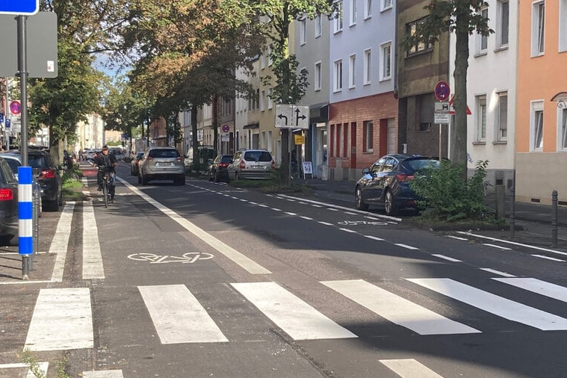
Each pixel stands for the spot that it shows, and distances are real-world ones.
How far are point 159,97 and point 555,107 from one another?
34.7 m

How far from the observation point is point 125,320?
804 cm

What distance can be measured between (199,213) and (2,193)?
8583mm

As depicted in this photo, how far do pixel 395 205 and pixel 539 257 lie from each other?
898 centimetres

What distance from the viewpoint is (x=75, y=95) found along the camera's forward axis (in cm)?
2875

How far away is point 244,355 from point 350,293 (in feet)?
10.0

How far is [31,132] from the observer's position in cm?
3145

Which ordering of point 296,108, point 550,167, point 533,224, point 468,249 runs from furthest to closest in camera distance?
1. point 296,108
2. point 550,167
3. point 533,224
4. point 468,249

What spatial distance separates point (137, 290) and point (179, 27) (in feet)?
61.4

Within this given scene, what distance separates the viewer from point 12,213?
14162mm

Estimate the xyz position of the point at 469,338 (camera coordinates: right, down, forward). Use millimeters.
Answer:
(1458, 1174, 7271)

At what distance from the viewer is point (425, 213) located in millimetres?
19073

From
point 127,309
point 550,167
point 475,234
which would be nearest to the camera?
point 127,309

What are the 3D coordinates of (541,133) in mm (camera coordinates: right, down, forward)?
(7974, -1719, 28650)

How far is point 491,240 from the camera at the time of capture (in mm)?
16185

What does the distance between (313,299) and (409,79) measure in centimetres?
3170

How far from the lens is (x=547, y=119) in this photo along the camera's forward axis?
28.0 metres

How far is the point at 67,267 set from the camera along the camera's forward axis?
11775 millimetres

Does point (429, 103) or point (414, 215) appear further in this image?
point (429, 103)

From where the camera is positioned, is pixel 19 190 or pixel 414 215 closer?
pixel 19 190

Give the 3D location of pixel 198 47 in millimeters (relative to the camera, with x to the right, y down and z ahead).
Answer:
(-2767, -4604, 30575)

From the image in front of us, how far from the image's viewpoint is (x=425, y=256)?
523 inches

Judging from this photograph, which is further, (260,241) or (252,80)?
(252,80)
